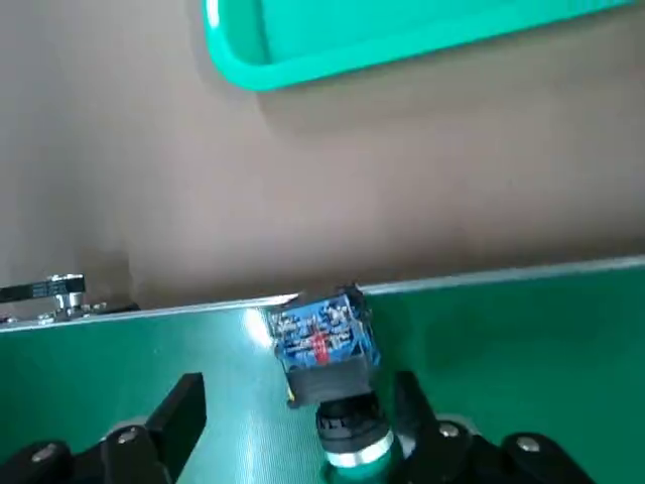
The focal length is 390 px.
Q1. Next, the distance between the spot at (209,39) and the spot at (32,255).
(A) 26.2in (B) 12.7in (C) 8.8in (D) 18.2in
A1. (C) 8.8in

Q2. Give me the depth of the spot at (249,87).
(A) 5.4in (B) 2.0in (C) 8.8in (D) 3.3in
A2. (C) 8.8in

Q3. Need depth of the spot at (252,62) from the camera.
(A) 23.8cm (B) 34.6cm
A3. (A) 23.8cm

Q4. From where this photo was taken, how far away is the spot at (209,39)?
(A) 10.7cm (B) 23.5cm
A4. (B) 23.5cm

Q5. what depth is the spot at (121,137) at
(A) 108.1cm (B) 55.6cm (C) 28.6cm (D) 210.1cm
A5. (C) 28.6cm

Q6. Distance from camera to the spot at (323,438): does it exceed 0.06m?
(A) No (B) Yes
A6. (B) Yes

